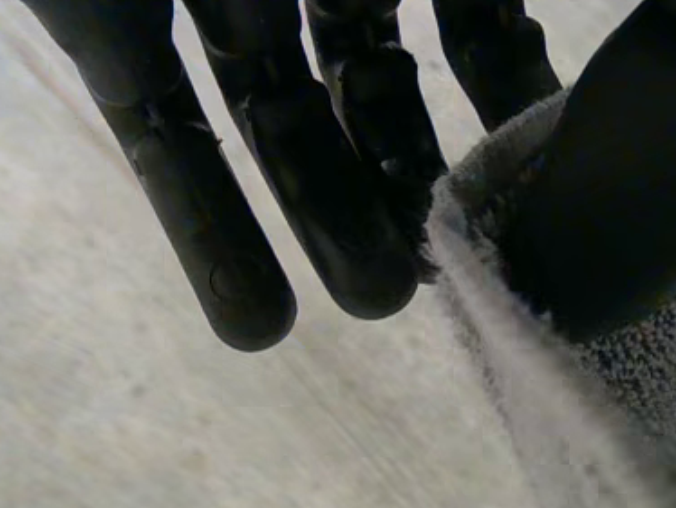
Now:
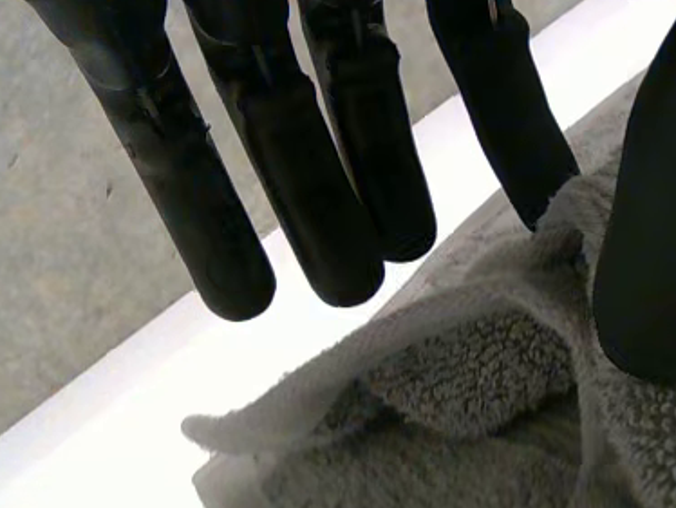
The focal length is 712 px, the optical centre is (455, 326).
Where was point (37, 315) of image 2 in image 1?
out of view
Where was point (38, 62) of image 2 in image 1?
out of view
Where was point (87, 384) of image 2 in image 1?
out of view
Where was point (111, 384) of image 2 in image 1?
out of view
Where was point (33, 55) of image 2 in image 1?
out of view
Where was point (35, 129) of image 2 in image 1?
out of view
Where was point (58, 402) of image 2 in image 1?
out of view
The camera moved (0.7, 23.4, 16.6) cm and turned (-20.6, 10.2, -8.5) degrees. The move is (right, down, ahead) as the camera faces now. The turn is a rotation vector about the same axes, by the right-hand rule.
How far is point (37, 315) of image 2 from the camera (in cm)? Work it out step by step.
Match in image 1: out of view, so can't triangulate
Estimated depth ≈ 53.5 cm
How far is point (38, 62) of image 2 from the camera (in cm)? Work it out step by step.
Match in image 1: out of view, so can't triangulate
Estimated depth ≈ 51.3 cm
